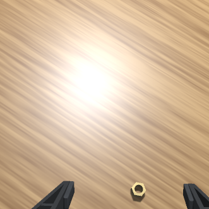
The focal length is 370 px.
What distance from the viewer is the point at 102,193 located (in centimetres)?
27.2

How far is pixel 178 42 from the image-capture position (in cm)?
34.3

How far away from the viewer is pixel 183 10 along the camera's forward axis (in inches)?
14.24

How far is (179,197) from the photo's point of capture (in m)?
0.28

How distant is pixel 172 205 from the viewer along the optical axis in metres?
0.27

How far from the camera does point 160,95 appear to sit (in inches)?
12.39

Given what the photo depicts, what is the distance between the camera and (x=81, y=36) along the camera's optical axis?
0.33 meters

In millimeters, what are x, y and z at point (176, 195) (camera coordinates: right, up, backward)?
(55, -70, -277)

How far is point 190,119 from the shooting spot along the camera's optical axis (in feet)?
1.01

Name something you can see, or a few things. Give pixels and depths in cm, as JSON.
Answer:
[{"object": "nut", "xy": [135, 192], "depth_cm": 26.9}]

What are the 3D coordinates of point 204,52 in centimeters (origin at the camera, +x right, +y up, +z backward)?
(9.4, 4.9, -34.1)
